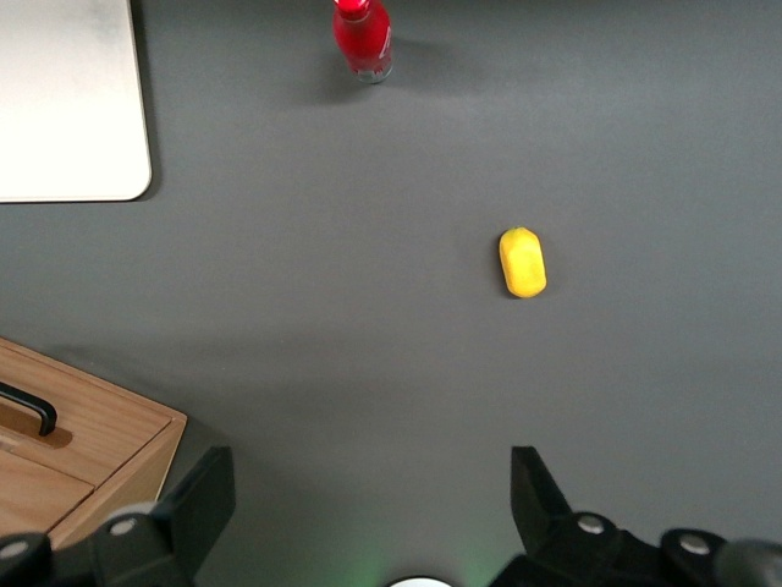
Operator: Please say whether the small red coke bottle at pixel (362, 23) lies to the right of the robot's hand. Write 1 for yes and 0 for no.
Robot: 0
